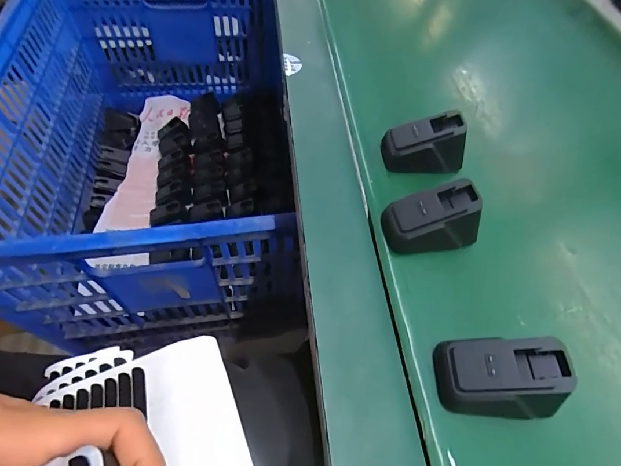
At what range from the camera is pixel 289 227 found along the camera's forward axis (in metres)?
0.390

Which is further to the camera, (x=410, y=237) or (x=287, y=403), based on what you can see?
(x=410, y=237)

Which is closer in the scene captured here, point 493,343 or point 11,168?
point 493,343

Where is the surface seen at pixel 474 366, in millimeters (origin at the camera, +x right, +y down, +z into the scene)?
(95, 78, 211)

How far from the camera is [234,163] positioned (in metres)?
0.769

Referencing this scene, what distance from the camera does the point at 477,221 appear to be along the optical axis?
25.9 centimetres

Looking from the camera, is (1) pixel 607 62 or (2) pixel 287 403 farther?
(1) pixel 607 62

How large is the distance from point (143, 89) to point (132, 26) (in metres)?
0.145

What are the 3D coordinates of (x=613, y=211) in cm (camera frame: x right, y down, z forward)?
(76.0, -5.3, 91.2)

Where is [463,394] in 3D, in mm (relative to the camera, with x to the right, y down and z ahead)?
(87, 92, 207)

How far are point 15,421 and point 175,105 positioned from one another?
841 millimetres

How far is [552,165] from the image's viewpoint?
38.51 inches

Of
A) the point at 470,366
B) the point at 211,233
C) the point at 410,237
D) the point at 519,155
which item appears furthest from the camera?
the point at 519,155

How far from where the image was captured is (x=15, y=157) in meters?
0.539

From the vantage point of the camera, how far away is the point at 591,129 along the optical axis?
32.10 inches

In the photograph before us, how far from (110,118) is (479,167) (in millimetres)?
1038

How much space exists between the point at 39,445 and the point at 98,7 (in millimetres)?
973

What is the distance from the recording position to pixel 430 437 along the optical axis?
21.2cm

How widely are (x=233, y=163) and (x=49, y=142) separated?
0.323m

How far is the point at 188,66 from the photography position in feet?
2.987

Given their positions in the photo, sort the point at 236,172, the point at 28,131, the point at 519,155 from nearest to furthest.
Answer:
the point at 28,131, the point at 236,172, the point at 519,155

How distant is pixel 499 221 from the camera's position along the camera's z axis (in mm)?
1170

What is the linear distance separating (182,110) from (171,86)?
0.128 meters
